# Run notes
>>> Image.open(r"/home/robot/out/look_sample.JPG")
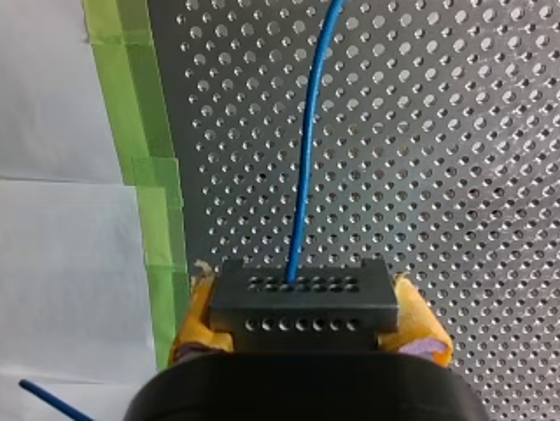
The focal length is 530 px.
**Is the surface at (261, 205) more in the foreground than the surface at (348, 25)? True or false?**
False

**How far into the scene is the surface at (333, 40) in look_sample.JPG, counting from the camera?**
40.6 cm

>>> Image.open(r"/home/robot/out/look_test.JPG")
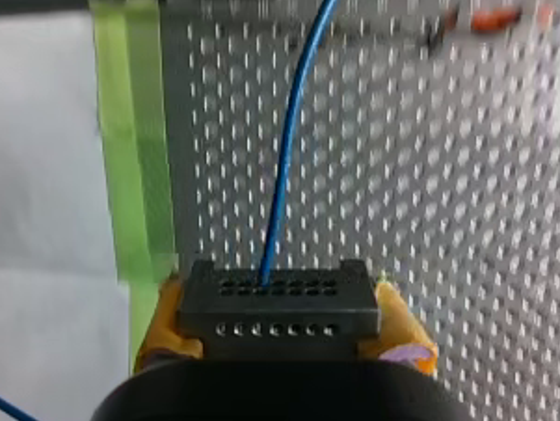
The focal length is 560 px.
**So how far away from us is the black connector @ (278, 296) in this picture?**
12.2 cm

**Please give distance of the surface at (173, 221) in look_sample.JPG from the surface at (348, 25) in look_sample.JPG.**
22.7 cm

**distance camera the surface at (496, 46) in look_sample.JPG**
39.6 cm

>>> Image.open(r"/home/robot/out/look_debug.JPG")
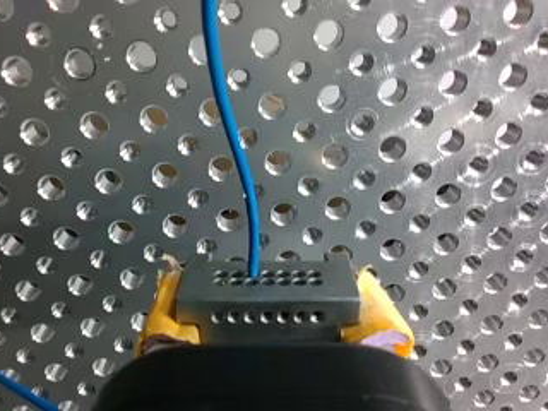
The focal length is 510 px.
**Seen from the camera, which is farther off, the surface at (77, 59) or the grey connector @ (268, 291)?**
The surface at (77, 59)

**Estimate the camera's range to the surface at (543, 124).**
18.3 cm

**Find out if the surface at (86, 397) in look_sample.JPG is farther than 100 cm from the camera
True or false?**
False

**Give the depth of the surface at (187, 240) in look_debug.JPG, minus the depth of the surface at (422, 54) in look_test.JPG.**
-19.1 cm

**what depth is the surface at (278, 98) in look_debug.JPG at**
17.6 cm

